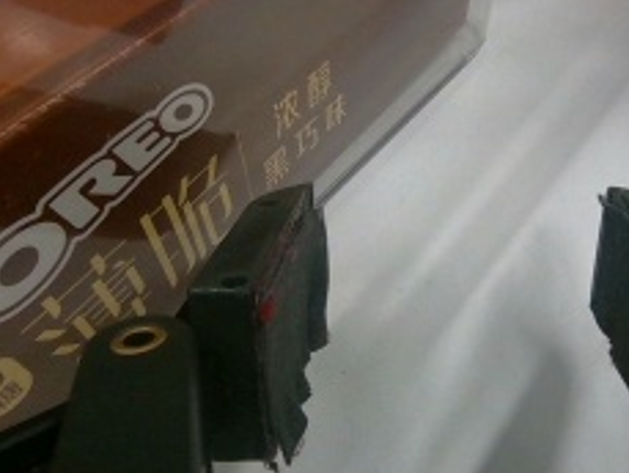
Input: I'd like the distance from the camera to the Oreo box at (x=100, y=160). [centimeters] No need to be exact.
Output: 8cm
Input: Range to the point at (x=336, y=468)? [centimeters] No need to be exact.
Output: 10cm
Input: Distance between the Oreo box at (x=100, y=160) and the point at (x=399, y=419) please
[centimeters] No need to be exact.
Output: 7cm
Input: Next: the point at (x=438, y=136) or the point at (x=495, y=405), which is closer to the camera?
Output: The point at (x=495, y=405)
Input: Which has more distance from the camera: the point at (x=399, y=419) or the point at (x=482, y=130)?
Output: The point at (x=482, y=130)
